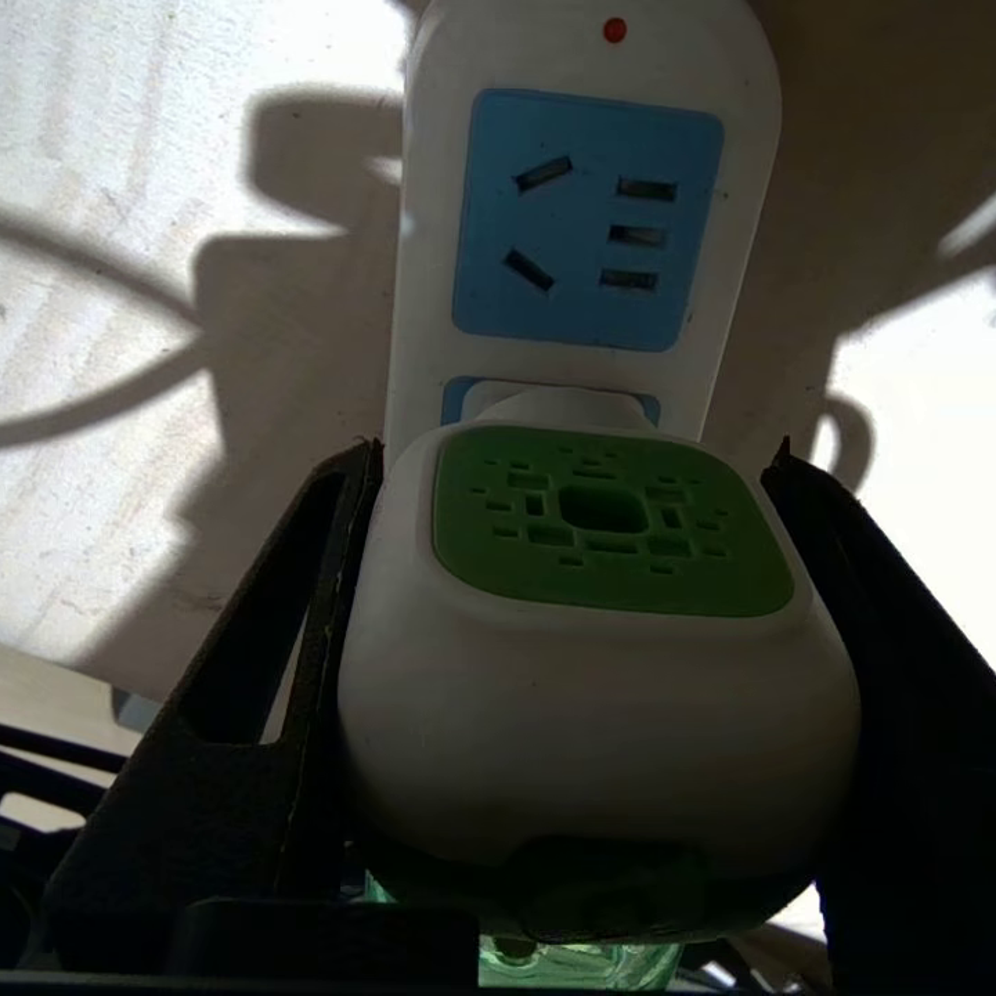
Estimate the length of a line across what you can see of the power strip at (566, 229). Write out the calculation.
Actual span ≈ 4.5 cm
Edges: (402, 219), (752, 241)
Span in the image = √((752 − 402)² + (241 − 219)²) = 351 px
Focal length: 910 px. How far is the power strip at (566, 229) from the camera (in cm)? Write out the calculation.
Distance = focal length × actual span ÷ span in the image = 910 × 4.5 ÷ 351 = 11.7 cm
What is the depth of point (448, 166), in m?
0.111
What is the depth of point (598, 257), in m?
0.116
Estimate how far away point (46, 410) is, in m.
0.185
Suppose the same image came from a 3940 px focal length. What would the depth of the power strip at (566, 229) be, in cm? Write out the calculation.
Distance = focal length × actual span ÷ span in the image = 3940 × 4.5 ÷ 351 = 50.5 cm
